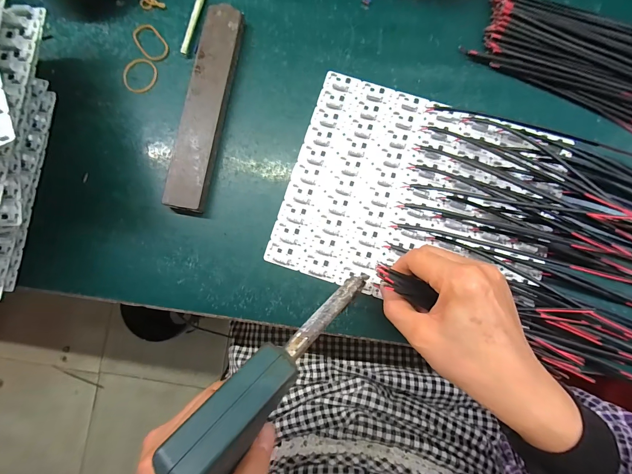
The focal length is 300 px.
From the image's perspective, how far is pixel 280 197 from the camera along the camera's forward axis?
0.944 ft

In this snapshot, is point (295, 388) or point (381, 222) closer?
point (381, 222)

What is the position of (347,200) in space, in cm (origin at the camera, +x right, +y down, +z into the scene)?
(3.0, -3.5, 28.6)

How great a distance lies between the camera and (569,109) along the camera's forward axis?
0.29 m

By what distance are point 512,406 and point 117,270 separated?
331mm

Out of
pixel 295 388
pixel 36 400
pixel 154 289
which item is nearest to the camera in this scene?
pixel 154 289

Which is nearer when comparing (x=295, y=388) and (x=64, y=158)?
(x=64, y=158)

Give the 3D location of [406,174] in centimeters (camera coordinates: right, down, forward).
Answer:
(8.6, -6.0, 28.8)

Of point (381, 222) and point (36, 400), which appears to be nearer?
point (381, 222)

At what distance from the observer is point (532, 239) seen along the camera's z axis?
0.27 m

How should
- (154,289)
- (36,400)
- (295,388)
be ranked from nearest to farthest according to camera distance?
(154,289), (295,388), (36,400)

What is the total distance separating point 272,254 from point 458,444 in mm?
282

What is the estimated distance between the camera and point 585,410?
21.8 centimetres

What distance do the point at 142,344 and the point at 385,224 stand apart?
0.95m

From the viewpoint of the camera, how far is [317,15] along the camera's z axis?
0.31m

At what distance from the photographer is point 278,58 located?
0.999ft

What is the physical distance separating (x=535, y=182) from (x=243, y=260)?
281 mm

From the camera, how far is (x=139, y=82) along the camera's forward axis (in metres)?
0.30

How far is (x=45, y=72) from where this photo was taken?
30.7 cm

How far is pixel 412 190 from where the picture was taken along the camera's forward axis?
0.28 m

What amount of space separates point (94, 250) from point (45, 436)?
3.406 feet

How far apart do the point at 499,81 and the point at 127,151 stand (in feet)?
1.22

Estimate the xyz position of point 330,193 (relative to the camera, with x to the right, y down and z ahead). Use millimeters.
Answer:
(14, -41, 287)
